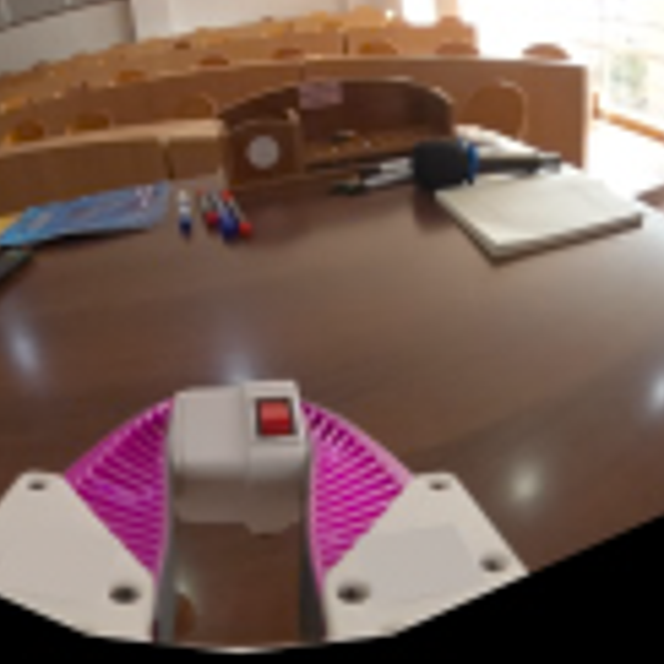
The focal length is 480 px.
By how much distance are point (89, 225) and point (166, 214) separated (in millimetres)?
118

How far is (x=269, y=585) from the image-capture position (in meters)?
0.234

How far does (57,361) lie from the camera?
1.285 feet

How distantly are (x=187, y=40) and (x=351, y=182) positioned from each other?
5.294 m

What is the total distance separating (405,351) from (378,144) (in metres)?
0.497

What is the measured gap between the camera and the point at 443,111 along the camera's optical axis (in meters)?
0.754

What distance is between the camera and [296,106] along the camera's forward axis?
0.745 m

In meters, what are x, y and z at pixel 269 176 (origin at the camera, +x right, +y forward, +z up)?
(-0.094, 0.706, 0.239)

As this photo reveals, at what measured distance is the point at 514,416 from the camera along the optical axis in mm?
319

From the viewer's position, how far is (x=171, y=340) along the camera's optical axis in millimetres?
418

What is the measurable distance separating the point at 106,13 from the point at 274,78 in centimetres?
495.8

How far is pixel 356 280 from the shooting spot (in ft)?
1.589

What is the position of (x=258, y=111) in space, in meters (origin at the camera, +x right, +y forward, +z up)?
(-0.116, 0.729, 0.366)

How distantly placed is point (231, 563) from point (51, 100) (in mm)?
3748

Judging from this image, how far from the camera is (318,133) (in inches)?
30.79

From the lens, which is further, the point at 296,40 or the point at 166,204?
the point at 296,40

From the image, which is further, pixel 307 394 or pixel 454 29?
pixel 454 29

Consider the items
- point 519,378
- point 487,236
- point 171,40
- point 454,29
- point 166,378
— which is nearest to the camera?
point 519,378

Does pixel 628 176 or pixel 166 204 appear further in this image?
pixel 628 176

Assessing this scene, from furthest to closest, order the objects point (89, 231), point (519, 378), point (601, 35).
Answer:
1. point (601, 35)
2. point (89, 231)
3. point (519, 378)

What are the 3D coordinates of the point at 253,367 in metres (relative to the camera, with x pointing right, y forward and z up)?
(-0.063, 0.385, -0.030)

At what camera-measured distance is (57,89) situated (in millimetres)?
3999

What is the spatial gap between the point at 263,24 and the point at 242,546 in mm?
5761
